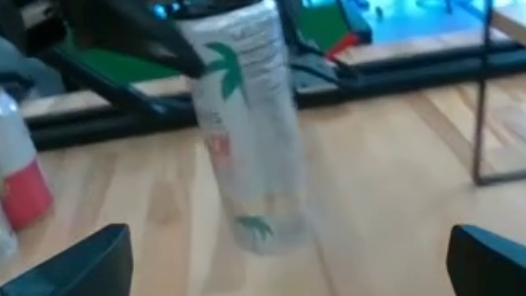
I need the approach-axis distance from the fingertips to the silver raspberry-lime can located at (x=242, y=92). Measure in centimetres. 19.3 centimeters
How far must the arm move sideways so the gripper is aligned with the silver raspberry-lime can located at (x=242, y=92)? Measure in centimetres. Left: 1.8 centimeters
